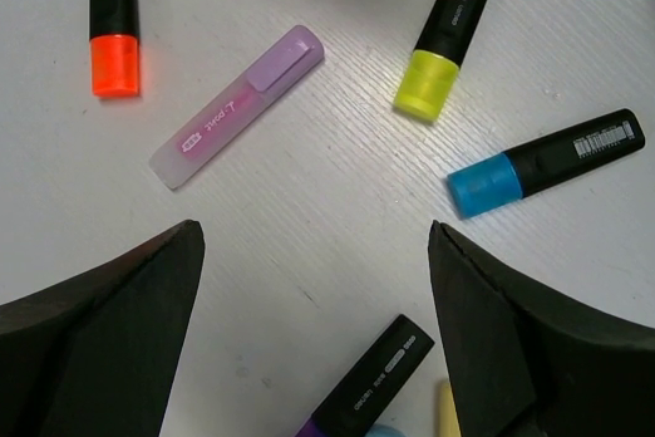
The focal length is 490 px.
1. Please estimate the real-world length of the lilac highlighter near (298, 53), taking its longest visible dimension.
11.8 centimetres
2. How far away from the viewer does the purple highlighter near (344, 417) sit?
25.3 centimetres
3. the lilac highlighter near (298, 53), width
2.3 centimetres
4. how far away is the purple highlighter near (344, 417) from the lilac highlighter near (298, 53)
19.5 centimetres
